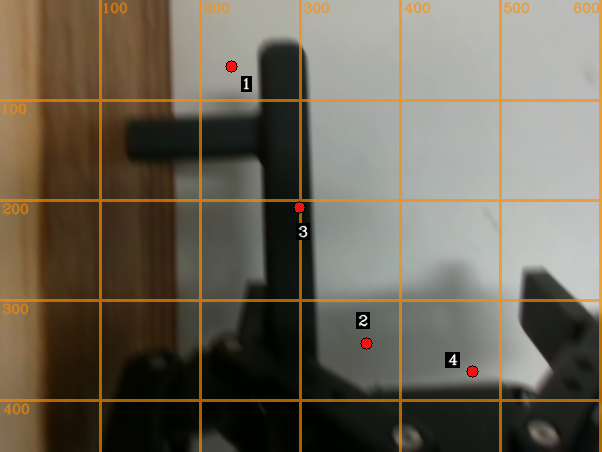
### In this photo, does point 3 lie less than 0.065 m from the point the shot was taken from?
no

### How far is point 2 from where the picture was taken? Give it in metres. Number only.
0.210

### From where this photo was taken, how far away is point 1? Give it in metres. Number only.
0.221

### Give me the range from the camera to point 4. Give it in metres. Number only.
0.207

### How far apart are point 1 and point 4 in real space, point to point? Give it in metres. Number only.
0.146

